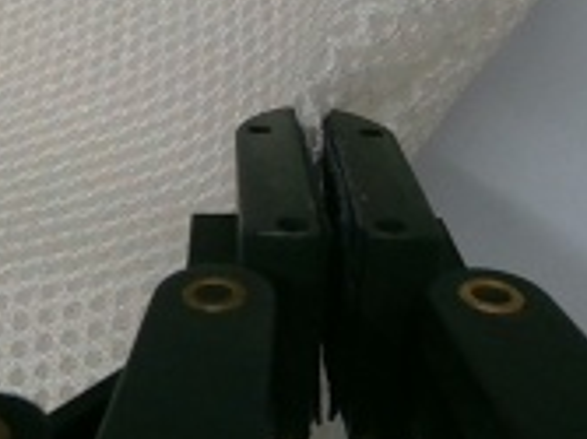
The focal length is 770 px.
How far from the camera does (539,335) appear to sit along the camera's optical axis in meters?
0.068

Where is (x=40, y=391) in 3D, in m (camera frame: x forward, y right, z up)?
(0.113, -0.037, -0.025)

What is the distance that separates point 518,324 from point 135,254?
0.073m

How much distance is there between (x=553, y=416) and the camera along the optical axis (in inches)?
2.32

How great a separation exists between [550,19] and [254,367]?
4.18 inches

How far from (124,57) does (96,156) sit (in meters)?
0.022

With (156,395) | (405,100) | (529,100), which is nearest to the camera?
(156,395)

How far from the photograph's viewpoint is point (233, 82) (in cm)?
13.8

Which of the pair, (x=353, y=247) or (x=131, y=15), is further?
(x=131, y=15)

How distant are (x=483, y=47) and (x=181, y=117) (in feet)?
0.180

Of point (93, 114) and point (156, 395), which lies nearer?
point (156, 395)

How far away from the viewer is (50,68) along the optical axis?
152 mm

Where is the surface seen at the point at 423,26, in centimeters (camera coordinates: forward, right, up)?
(10.8, 1.8, 2.8)

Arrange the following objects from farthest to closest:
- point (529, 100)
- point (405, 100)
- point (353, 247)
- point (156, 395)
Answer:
point (529, 100)
point (405, 100)
point (353, 247)
point (156, 395)

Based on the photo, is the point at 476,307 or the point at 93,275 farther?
the point at 93,275

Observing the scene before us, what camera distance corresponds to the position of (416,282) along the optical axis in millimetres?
78

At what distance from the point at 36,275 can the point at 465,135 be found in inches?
3.04

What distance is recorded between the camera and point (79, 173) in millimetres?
139

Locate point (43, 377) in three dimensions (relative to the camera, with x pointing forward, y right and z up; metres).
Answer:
(0.114, -0.037, -0.023)

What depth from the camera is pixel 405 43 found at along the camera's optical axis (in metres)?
0.109

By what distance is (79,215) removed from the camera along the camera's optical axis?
0.133 metres

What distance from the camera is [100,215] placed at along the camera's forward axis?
0.435ft
